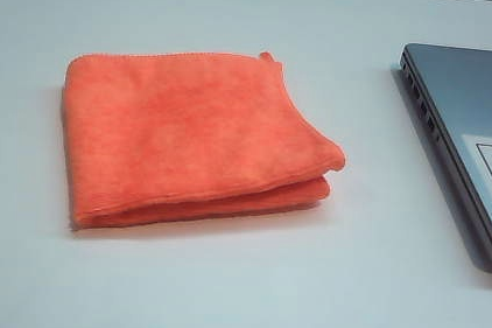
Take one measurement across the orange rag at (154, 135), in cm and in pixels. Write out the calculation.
Physical span ~ 14.9 cm
Edge pixels: (67, 143), (308, 123)
Span in the image = sqrt((308 - 67)**2 + (143 - 123)**2) = 242 px
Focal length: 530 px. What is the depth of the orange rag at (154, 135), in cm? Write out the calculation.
Distance = focal length * physical span / span in the image = 530 * 14.9 / 242 = 32.6 cm
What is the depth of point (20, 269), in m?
0.26
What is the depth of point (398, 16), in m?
0.54
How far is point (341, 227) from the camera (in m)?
0.29
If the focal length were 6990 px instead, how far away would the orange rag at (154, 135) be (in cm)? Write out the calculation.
Distance = focal length * physical span / span in the image = 6990 * 14.9 / 242 = 430.4 cm
